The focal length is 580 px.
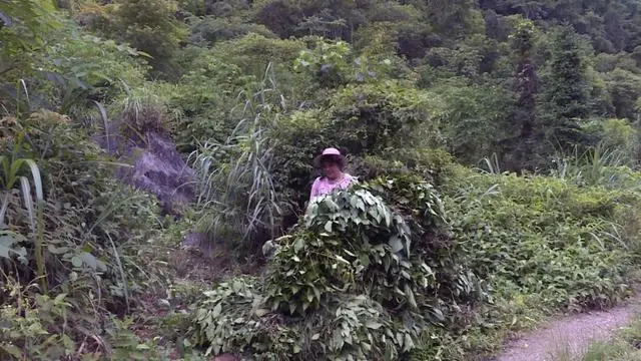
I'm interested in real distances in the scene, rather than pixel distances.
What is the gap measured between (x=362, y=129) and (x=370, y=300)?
7.06 ft

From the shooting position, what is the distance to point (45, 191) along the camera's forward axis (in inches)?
138

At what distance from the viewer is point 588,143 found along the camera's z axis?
13.5m

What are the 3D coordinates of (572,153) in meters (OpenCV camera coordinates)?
(5.48, -0.58, 12.65)

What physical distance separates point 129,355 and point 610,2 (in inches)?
1778

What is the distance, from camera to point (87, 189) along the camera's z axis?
3.80 metres

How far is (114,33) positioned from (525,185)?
10.2 m

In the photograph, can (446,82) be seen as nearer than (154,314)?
No

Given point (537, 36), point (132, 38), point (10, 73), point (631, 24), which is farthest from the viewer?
point (631, 24)

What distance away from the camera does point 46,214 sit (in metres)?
3.42

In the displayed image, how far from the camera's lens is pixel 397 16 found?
29.0 meters

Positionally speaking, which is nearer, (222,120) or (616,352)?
(616,352)

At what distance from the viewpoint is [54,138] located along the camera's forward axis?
3715mm

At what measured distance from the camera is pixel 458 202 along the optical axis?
272 inches

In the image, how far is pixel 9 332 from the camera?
2.64 metres

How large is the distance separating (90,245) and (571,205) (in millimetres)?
5630

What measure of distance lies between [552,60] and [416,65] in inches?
493

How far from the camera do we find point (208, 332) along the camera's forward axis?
3787 mm

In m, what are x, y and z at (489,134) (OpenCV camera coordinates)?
(4.52, -1.22, 15.59)

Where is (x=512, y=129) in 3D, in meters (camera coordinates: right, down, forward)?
(5.27, -1.39, 15.98)

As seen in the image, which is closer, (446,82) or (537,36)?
(537,36)

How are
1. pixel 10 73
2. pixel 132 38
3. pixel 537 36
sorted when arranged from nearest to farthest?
pixel 10 73 → pixel 132 38 → pixel 537 36

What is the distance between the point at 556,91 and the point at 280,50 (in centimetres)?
665
